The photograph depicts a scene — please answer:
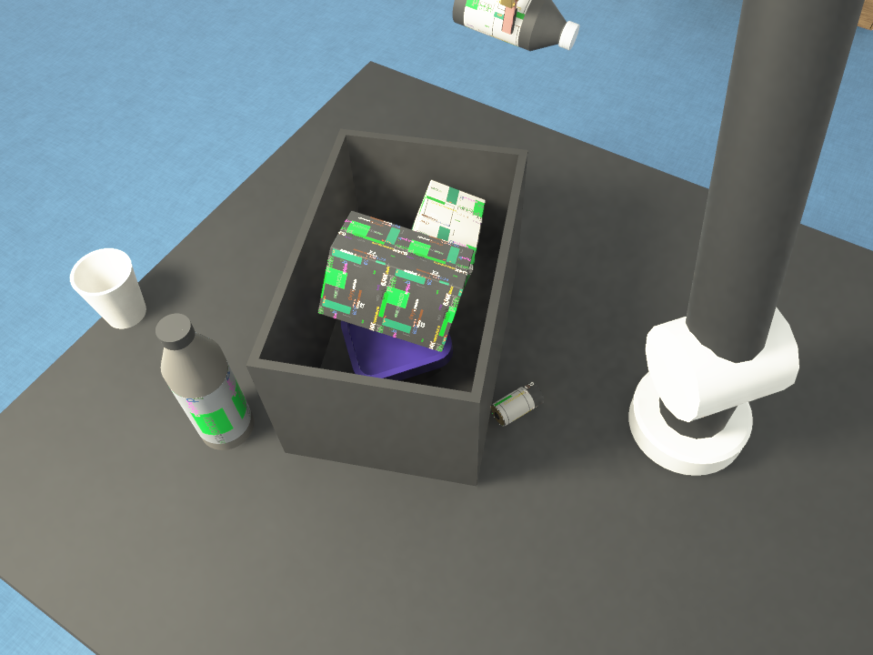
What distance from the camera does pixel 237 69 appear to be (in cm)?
228.3

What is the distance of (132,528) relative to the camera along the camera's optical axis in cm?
74.5

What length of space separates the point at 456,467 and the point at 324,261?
0.252m

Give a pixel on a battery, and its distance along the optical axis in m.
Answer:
(516, 403), 0.782 m

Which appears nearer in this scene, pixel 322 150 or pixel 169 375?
pixel 169 375

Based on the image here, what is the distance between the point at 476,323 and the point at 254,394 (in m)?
0.258

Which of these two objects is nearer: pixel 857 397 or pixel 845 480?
pixel 845 480

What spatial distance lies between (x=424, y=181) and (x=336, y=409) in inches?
11.50

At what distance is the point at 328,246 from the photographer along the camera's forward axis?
2.637ft

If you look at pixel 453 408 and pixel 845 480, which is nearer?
pixel 453 408

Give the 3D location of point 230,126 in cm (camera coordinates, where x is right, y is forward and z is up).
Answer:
(-57.6, 213.8, 56.1)

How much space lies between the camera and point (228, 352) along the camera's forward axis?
2.815ft

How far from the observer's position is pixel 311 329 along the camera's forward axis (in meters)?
0.786

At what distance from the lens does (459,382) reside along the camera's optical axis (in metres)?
0.823

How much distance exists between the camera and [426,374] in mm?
805

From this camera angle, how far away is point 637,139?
6.756ft

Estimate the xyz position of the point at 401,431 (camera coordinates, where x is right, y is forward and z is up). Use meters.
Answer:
(-0.032, 0.691, -0.094)

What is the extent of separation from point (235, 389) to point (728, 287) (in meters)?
0.455
